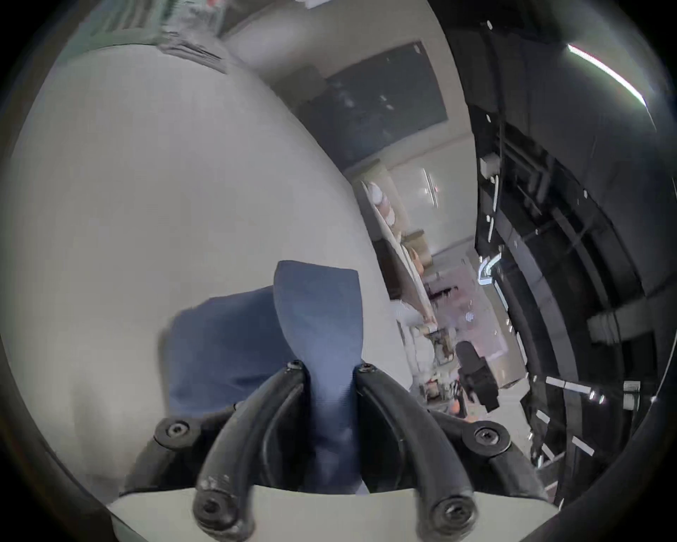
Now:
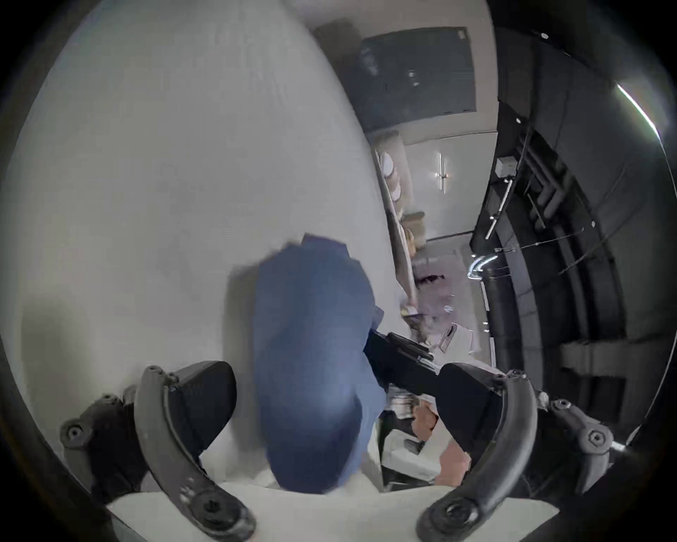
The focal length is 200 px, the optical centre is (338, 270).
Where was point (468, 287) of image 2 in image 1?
[482, 291]
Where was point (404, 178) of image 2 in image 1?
[394, 201]
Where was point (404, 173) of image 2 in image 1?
[394, 196]
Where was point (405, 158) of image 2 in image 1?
[392, 182]
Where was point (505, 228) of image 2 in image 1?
[503, 224]
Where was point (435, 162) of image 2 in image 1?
[421, 179]
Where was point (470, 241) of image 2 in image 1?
[474, 246]
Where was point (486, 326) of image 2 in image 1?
[509, 325]
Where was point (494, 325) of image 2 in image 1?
[517, 321]
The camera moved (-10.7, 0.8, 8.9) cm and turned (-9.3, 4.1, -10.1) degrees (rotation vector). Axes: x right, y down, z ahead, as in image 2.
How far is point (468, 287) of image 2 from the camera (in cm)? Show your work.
Same point in image 1: (482, 291)
Lens distortion: too large to triangulate
Depth ≈ 579.0 cm
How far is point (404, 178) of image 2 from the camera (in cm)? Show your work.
Same point in image 1: (394, 201)
Lens distortion: too large to triangulate
Depth ≈ 324.6 cm
